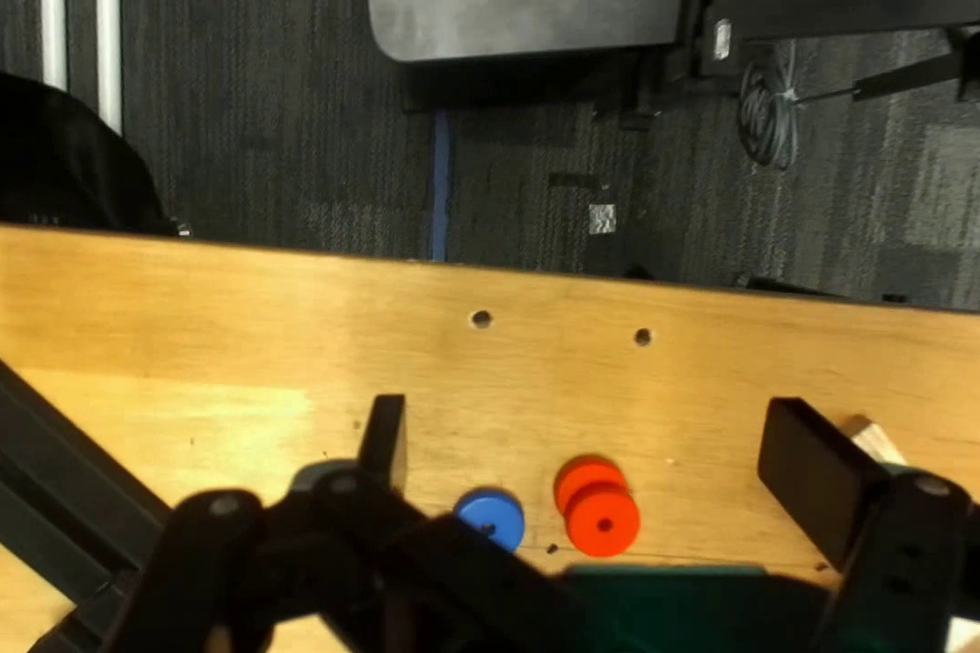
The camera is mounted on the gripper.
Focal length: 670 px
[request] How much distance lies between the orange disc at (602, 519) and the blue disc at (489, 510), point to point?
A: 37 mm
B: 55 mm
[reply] B
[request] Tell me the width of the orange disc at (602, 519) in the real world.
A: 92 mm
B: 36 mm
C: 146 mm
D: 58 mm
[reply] B
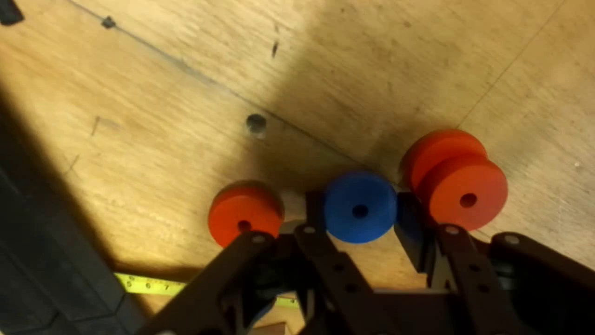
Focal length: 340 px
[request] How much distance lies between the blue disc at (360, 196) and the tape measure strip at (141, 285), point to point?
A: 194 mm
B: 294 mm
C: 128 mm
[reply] C
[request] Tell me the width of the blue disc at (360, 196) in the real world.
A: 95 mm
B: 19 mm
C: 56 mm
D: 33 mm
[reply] D
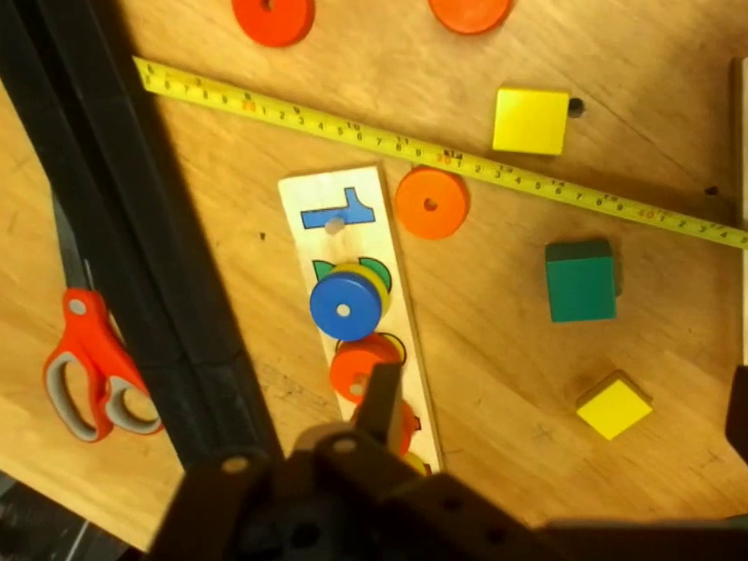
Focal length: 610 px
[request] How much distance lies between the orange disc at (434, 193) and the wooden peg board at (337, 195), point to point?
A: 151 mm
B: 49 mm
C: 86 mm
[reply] B
